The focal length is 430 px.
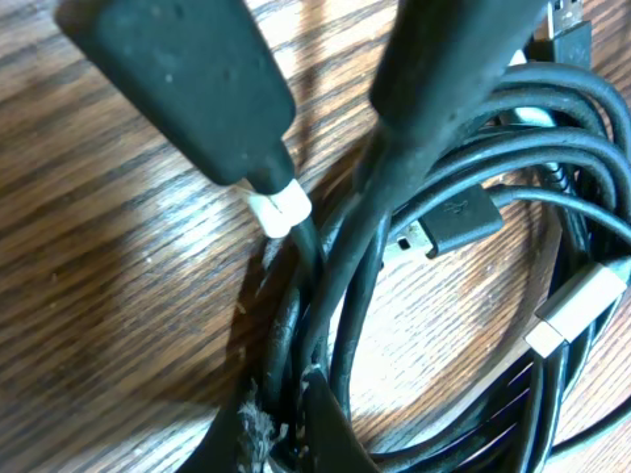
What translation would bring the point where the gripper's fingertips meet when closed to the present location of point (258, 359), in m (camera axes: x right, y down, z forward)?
(-0.006, -0.006, 0.001)

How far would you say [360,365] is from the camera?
11.4 cm

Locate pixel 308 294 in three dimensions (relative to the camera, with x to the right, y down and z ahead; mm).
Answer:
(-2, 12, 88)

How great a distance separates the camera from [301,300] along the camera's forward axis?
87mm

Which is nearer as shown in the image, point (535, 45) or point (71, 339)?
point (71, 339)

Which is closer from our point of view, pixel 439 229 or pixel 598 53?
pixel 439 229

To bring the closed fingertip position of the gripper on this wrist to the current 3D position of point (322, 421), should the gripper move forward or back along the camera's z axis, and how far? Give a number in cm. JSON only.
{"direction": "back", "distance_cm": 2.7}

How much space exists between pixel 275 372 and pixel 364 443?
0.056m

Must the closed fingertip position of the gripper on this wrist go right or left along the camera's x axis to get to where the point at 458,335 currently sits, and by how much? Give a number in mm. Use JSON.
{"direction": "right", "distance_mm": 50}

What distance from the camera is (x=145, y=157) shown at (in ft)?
0.231

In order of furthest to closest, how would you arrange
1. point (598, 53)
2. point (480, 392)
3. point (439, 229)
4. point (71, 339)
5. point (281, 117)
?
point (480, 392) → point (598, 53) → point (439, 229) → point (71, 339) → point (281, 117)

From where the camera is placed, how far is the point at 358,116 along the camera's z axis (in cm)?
9.0

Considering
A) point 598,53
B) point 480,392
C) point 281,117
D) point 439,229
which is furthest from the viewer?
point 480,392

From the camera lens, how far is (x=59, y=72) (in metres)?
0.061

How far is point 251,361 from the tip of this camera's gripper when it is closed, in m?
0.010

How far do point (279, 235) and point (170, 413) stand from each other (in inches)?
1.85

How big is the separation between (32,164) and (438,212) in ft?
0.255

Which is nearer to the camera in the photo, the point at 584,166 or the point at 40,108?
the point at 40,108

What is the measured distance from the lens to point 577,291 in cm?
12.4

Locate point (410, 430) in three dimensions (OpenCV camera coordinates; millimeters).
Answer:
(30, 61, 135)

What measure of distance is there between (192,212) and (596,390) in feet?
0.661

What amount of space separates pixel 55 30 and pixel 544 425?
14.9cm

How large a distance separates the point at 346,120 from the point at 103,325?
6.2 centimetres

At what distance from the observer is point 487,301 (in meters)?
0.133

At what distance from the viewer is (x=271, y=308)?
93 millimetres

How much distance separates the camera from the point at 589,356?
0.594 feet

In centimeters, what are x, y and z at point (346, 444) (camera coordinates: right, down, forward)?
(0.4, 3.0, 6.1)
